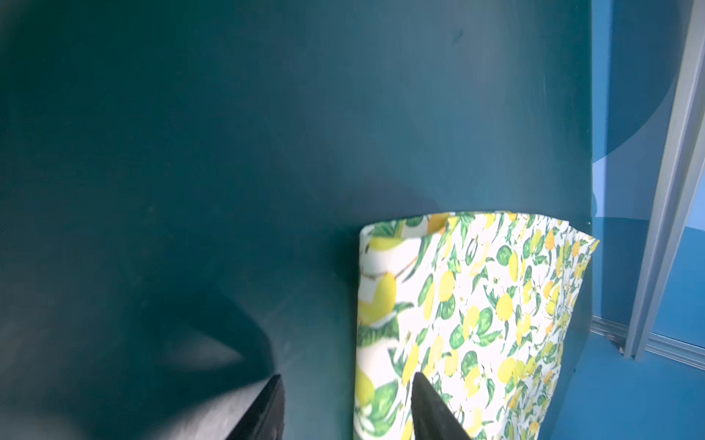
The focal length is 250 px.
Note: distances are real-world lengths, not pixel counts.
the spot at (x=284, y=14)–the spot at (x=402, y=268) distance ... 10 centimeters
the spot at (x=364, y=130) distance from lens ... 11 centimeters
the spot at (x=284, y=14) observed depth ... 8 centimeters
